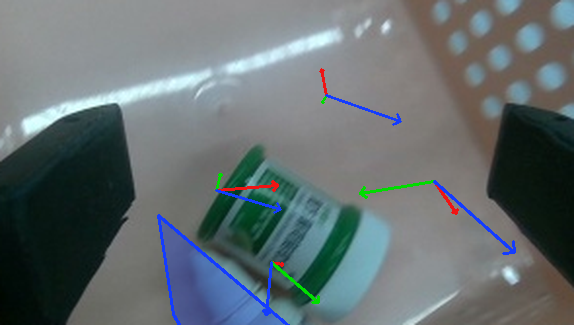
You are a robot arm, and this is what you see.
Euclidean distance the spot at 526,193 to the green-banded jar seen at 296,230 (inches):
2.7
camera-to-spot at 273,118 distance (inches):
6.9
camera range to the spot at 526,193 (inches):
3.2
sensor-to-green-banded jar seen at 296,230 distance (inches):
5.2
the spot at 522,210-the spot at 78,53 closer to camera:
spot at 522,210
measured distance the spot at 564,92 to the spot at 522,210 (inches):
3.1
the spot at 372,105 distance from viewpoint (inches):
7.2
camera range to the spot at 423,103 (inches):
7.4
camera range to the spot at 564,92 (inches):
5.4
